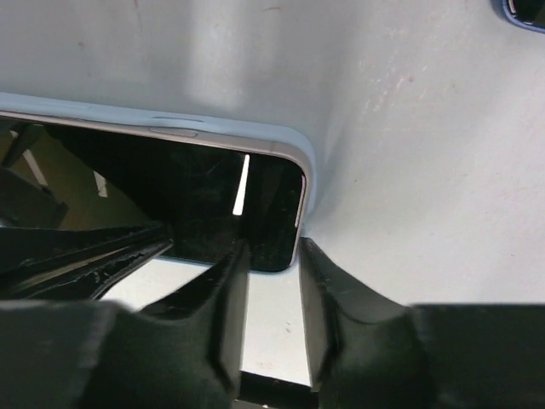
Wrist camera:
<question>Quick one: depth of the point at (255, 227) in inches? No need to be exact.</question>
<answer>6 in</answer>
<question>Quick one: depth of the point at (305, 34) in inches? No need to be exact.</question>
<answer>4 in</answer>
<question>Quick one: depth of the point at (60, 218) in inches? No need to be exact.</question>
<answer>6 in</answer>
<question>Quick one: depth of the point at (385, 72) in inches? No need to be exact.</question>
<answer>4 in</answer>
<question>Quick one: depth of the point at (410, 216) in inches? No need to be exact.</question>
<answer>6 in</answer>
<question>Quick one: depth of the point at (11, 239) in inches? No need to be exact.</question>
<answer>3 in</answer>
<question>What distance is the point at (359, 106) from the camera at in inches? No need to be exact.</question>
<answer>5 in</answer>
